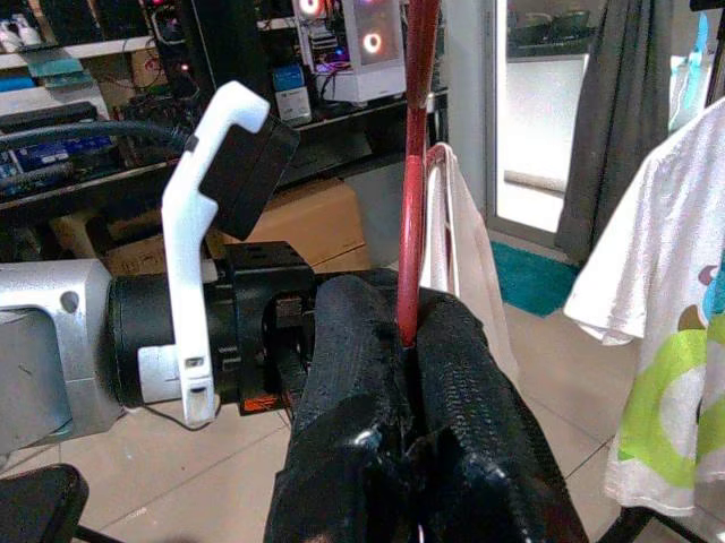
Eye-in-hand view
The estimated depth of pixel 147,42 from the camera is 49 inches.
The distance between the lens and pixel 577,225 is 56 inches.
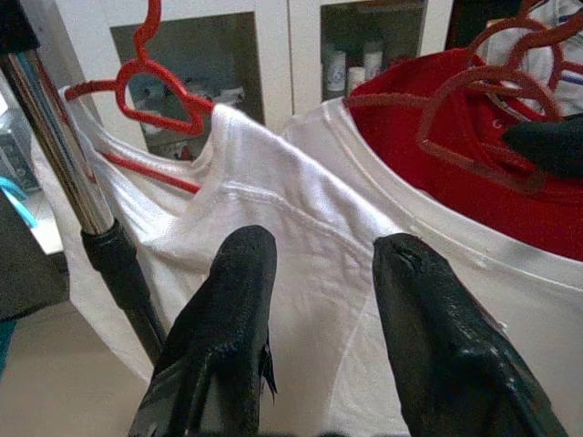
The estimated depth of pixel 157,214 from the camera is 11 inches.
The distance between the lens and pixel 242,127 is 8 inches.
